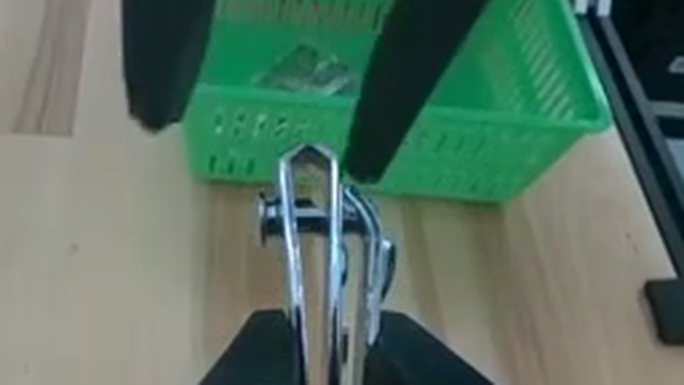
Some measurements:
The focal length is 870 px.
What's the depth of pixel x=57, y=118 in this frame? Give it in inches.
The depth is 13.0 in.
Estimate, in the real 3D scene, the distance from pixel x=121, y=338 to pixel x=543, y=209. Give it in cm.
Straight line: 17.3 cm.
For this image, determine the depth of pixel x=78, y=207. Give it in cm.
Approximately 30.4 cm.
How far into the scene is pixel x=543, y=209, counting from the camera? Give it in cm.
I'd estimate 35.1 cm.
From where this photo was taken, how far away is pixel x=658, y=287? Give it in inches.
12.9 in, roughly.
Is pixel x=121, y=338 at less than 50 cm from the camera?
Yep.
